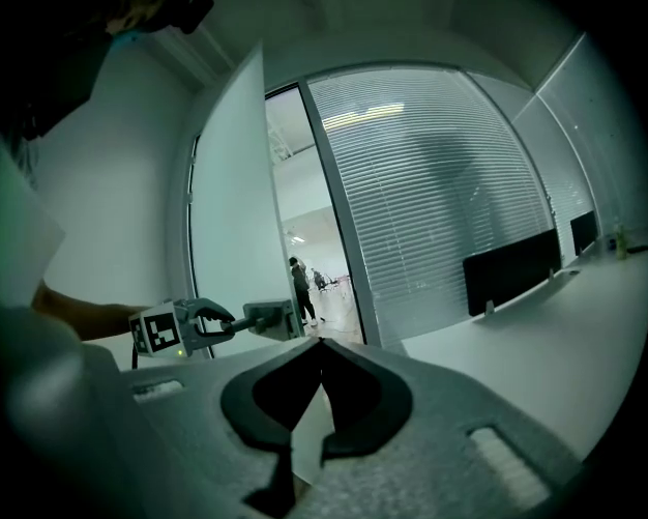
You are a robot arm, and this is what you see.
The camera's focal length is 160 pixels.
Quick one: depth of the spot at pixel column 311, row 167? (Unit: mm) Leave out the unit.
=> 2516
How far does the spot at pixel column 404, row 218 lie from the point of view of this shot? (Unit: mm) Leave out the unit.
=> 577
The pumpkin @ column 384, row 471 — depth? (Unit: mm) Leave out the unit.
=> Pumpkin not visible.
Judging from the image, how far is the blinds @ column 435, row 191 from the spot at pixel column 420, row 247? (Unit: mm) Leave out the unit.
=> 259
